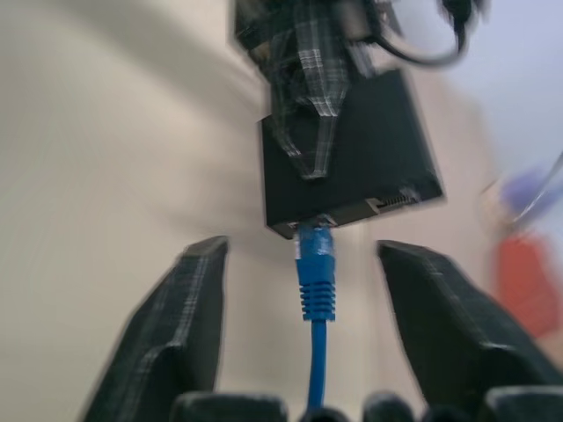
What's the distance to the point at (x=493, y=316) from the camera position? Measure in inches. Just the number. 2.5
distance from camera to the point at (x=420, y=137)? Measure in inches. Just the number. 4.4
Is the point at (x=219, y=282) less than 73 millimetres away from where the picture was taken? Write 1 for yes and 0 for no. 0
